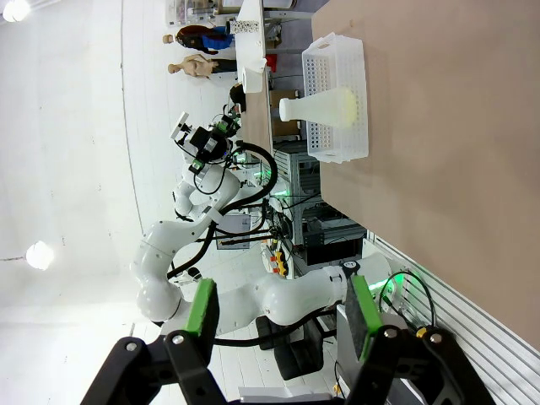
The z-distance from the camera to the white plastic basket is 73.8 cm.
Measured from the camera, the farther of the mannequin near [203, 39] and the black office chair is the mannequin.
